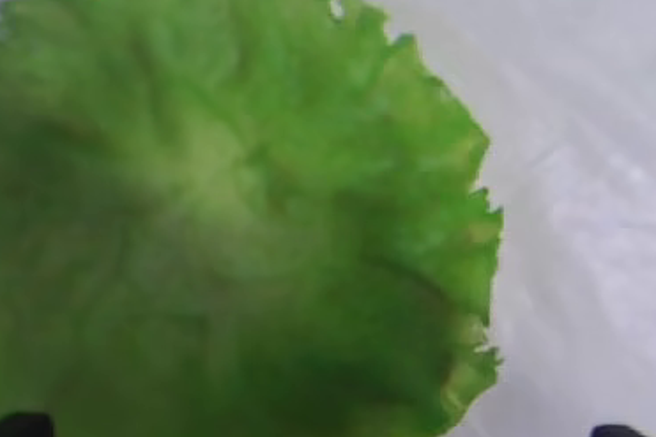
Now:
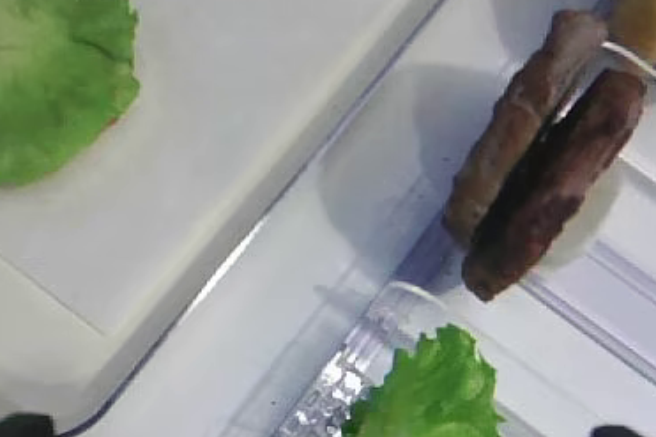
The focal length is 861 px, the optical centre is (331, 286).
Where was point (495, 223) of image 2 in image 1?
out of view
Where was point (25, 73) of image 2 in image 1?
[280, 332]
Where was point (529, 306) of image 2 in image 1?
out of view
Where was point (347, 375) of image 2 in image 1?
out of view
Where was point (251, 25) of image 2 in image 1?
out of view
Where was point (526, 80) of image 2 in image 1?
out of view
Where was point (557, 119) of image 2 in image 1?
out of view
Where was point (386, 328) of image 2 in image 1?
out of view
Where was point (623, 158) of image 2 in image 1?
out of view
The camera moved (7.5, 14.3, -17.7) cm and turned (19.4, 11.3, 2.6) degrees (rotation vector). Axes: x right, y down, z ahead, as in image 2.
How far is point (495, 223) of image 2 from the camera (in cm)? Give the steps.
Match in image 1: out of view, so can't triangulate
Estimated depth ~ 27.5 cm
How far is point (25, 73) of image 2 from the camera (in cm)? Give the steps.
Match in image 1: (280, 332)
Lens distortion: small
With the camera's turn undone = (280, 332) rotated by (-19.4, -11.3, -2.6) degrees = (102, 657)
Disparity in y = 657 - 73 = 584 px
Pixels from centre = 657 - 286 = 371 px
Depth = (focal length * move down - pixels from centre * move ahead) / disparity = (861 * 14.3 - 371 * (-17.7)) / 584 = (12312.3 - (-6566.7)) / 584 = 18879 / 584 = 32.3 cm
